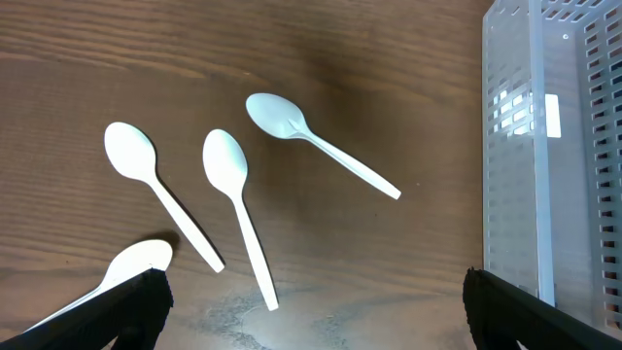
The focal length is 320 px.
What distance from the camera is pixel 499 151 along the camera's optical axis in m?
0.28

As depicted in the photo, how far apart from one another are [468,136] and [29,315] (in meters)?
0.42

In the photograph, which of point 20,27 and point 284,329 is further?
point 20,27

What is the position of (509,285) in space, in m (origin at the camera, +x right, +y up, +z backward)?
(0.049, -0.027, -0.078)

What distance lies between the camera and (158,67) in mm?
301

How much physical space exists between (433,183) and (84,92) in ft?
1.11

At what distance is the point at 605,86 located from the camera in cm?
29.9

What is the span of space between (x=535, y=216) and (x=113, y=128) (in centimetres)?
35.0

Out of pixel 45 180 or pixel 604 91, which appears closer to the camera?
pixel 45 180

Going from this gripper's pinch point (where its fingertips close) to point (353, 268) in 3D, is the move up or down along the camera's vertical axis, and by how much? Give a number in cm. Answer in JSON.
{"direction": "down", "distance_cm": 4.9}

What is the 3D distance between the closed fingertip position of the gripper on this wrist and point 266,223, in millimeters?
192

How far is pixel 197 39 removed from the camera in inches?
12.12

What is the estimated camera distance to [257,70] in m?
0.31

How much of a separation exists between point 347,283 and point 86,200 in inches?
9.50

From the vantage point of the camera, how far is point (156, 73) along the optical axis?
30.0 centimetres

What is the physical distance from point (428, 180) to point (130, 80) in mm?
297

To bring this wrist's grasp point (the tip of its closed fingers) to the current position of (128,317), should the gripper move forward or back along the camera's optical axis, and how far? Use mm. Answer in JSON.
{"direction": "back", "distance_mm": 19}

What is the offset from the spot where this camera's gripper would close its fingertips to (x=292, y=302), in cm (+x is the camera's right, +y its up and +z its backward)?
(-1.7, -7.6, -17.7)

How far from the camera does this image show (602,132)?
297 mm

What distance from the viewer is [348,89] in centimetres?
30.8

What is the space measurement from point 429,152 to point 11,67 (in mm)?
401

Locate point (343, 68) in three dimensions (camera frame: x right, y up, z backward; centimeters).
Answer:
(3.0, 10.6, -31.2)

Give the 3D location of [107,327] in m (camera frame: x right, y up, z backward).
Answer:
(-0.046, -0.034, -0.069)

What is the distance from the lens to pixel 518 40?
0.26 metres

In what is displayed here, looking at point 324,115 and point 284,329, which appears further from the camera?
point 324,115
